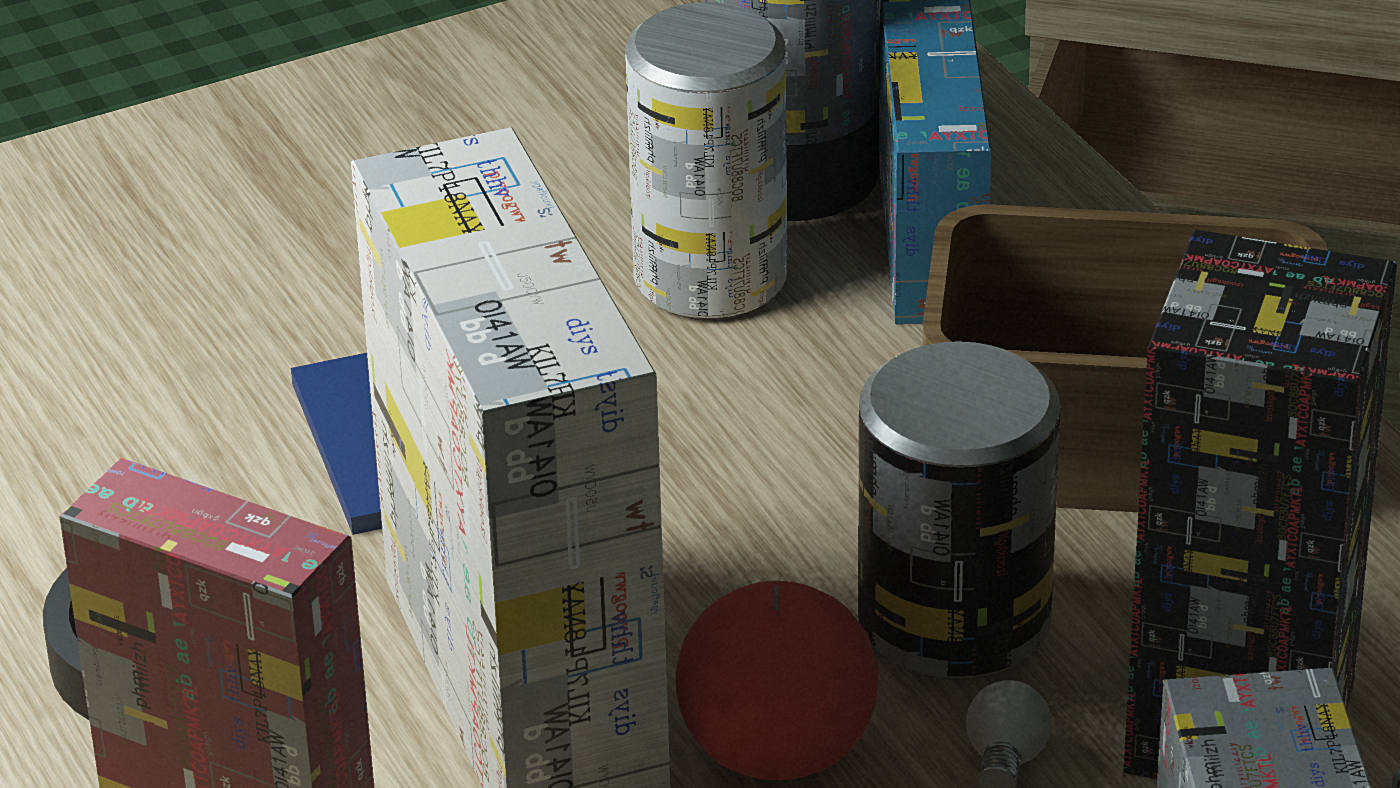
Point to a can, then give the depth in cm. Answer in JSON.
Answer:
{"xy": [957, 509], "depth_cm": 147.9}

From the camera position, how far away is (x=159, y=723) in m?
1.387

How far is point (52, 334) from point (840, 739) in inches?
17.43

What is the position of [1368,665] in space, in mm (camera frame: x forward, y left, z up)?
(1536, -253, -103)

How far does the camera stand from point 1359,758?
4.413 feet

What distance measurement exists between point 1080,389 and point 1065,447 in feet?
0.096

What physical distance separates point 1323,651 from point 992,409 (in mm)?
153

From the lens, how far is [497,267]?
4.630 ft

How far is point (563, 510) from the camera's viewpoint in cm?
138.1

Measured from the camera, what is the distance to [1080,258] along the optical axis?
166.3 cm

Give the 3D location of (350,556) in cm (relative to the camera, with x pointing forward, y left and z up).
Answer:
(134.2, 11.6, -5.4)

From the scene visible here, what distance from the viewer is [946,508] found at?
1.480 metres

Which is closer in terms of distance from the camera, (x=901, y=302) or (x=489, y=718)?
(x=489, y=718)

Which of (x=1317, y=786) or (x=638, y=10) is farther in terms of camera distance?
(x=638, y=10)

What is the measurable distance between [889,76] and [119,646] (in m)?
0.486

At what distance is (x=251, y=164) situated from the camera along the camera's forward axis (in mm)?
1823

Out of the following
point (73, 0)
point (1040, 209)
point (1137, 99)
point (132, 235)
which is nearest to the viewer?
point (1040, 209)

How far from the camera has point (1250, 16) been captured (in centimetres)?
238.0
